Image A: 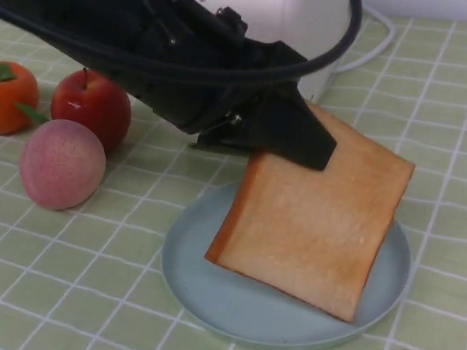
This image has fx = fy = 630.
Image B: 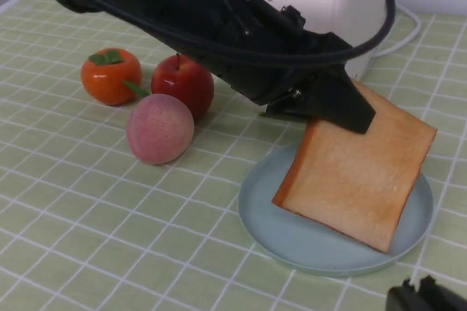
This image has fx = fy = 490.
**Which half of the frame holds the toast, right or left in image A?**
right

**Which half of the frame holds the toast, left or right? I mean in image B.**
right

